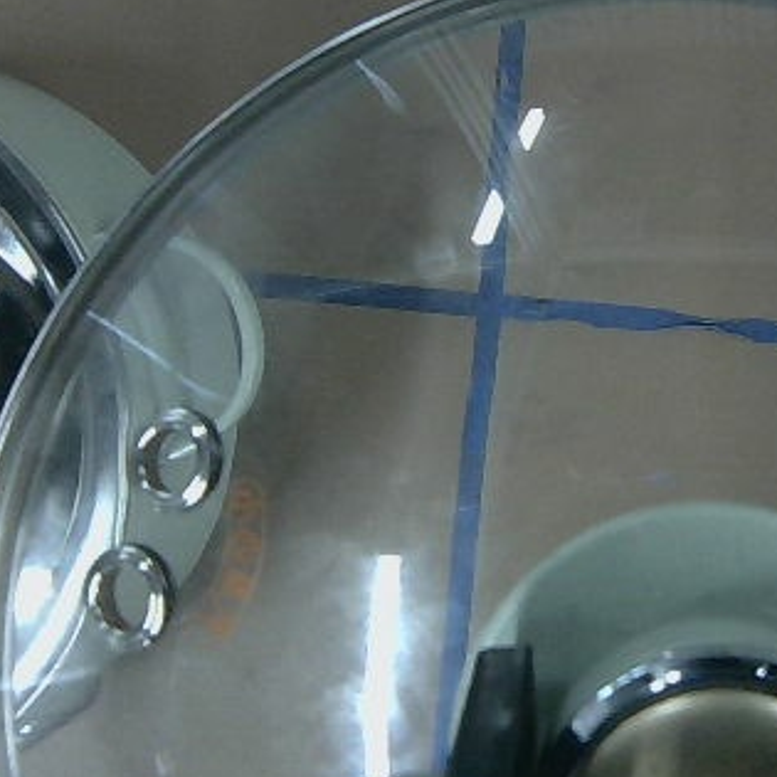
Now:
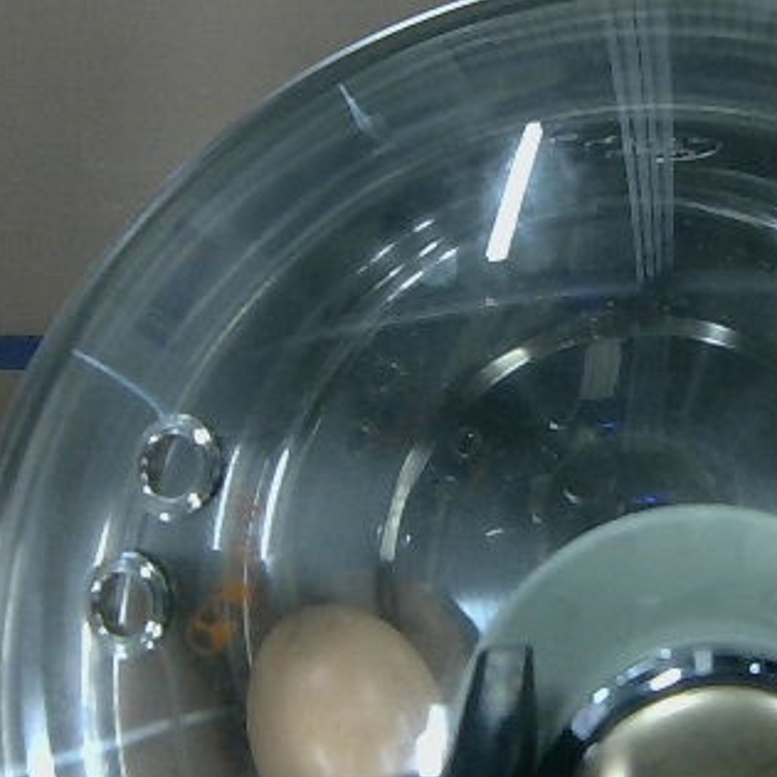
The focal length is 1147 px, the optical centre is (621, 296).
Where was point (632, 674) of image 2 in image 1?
moved
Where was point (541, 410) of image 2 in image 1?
out of view
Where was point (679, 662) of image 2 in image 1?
moved
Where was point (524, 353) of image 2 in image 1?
out of view
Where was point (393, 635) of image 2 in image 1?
out of view
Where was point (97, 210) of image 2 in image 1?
out of view
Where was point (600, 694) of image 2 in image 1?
moved
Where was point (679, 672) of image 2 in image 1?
moved
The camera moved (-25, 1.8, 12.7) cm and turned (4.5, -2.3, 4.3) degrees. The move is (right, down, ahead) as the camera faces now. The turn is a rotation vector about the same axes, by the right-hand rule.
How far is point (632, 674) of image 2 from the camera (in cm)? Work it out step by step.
Same point in image 1: it moved, so can't triangulate
Depth ≈ 14.9 cm
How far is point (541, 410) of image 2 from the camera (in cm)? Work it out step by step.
Same point in image 1: out of view, so can't triangulate
Depth ≈ 29.5 cm
